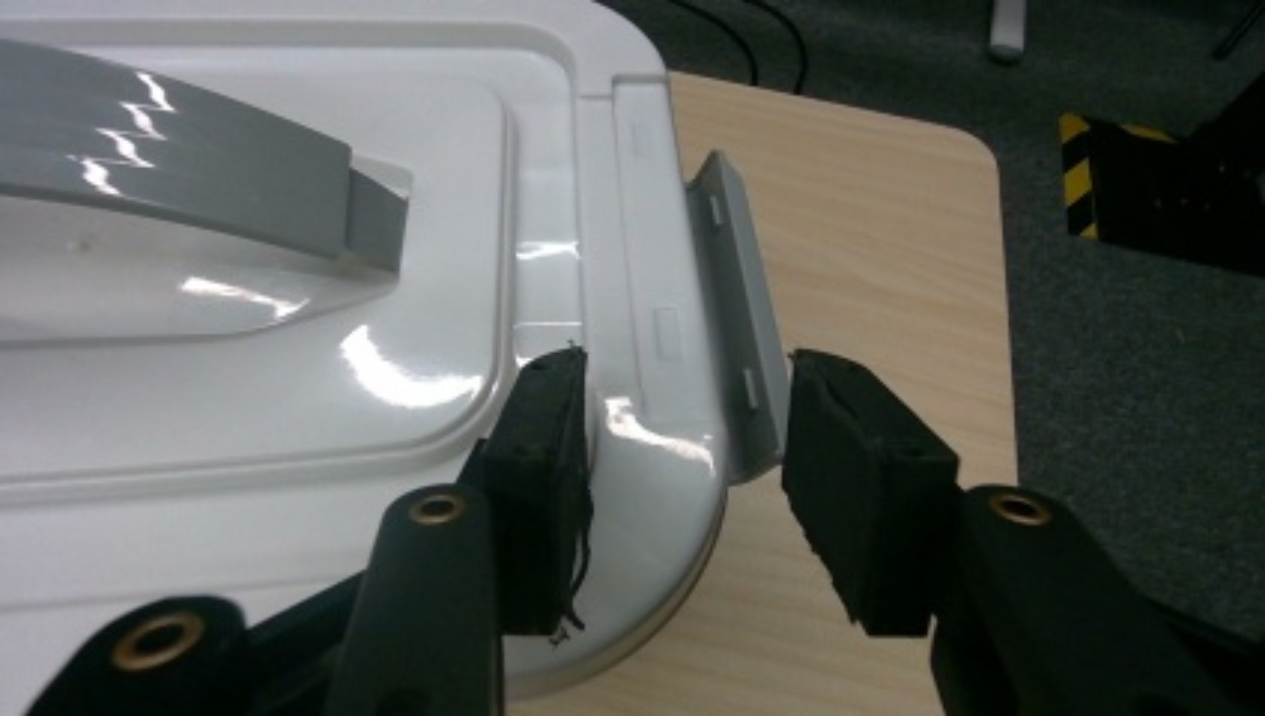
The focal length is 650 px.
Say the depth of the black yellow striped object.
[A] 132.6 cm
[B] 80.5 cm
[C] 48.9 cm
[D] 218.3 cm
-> A
